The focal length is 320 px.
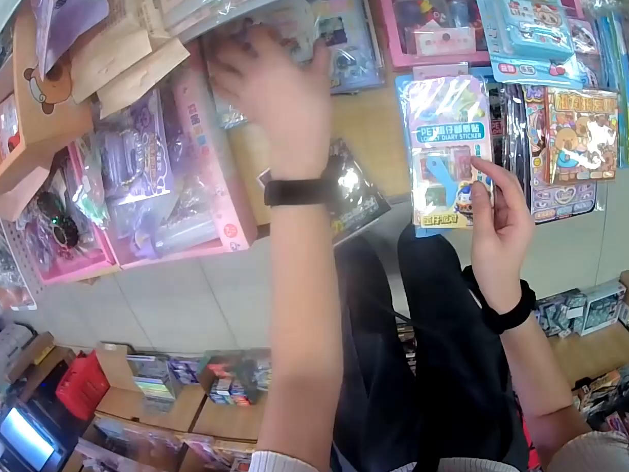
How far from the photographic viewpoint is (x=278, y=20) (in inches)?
10.47

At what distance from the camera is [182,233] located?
1.153 feet

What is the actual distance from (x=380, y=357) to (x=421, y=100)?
0.45 meters

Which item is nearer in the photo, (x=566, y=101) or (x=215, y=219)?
(x=566, y=101)

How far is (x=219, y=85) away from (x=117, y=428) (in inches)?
75.57

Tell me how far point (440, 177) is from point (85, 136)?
448 mm

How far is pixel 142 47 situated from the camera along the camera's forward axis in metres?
0.15

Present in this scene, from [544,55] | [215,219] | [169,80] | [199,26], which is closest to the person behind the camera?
[199,26]

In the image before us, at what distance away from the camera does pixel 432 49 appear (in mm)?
236

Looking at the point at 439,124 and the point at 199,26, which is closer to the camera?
the point at 199,26

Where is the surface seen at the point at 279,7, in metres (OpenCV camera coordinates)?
(-0.042, -0.236, 0.262)

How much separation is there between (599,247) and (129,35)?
174.8 centimetres

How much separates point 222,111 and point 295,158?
129 millimetres

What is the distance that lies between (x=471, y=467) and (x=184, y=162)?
52.2 cm

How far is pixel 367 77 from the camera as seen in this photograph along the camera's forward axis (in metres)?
0.29

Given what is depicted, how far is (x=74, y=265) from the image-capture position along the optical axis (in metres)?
0.44

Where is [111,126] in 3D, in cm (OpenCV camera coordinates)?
(-24.8, -12.9, 30.7)

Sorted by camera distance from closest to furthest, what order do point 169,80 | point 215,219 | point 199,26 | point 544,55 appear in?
point 199,26, point 544,55, point 169,80, point 215,219

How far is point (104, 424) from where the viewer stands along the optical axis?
51.24 inches

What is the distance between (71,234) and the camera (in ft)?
1.28

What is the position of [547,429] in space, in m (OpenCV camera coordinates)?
(0.254, 0.221, 0.228)

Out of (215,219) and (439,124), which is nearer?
(439,124)

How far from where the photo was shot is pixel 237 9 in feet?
0.54
